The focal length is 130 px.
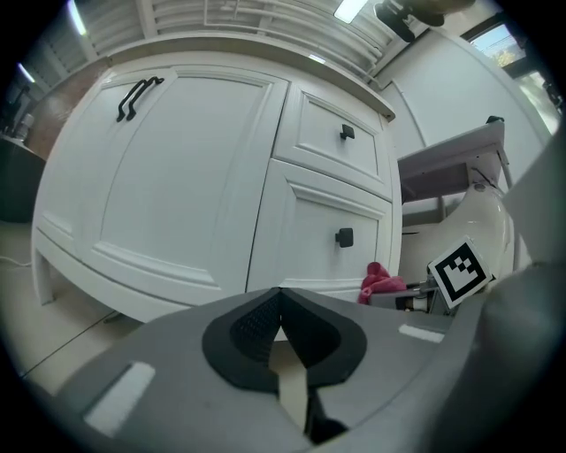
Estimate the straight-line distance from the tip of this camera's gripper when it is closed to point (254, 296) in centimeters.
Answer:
3.6

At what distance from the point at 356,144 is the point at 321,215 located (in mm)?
197

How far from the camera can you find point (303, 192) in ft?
0.63

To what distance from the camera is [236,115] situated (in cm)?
17.6

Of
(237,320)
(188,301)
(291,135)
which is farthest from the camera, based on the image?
(291,135)

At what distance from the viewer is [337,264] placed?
20.9 centimetres

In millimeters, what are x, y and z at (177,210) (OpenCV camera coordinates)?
(-135, -18, 144)

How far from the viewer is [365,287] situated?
0.696 feet

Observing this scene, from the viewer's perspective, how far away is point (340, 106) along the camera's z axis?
0.24 metres

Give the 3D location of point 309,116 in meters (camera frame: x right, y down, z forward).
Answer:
(0.050, -0.211, 0.216)

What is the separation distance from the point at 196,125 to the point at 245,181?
5.03 inches

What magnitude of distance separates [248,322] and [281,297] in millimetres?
38

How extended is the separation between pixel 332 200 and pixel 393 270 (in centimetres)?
23.3

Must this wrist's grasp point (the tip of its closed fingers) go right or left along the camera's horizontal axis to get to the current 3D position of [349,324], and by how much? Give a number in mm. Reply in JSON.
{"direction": "right", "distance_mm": 26}

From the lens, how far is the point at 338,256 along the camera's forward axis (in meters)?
0.21

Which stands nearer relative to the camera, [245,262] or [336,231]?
[245,262]

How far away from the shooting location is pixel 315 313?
0.07 m

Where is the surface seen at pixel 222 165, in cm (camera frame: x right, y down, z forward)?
(-8.2, -8.0, 16.4)

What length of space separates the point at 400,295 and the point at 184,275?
298 mm

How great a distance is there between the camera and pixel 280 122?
19.4 centimetres

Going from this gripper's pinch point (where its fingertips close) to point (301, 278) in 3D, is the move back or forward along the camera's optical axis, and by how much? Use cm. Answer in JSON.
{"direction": "forward", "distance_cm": 7.7}

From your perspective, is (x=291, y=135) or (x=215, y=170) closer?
(x=215, y=170)

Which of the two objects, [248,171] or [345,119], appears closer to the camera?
[248,171]

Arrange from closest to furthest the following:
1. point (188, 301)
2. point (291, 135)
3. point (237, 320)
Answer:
point (237, 320) < point (188, 301) < point (291, 135)

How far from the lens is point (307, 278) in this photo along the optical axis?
0.623 ft

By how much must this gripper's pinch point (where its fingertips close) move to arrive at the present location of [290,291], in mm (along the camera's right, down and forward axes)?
(-2, 0, -11)

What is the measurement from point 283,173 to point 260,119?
4.16 inches
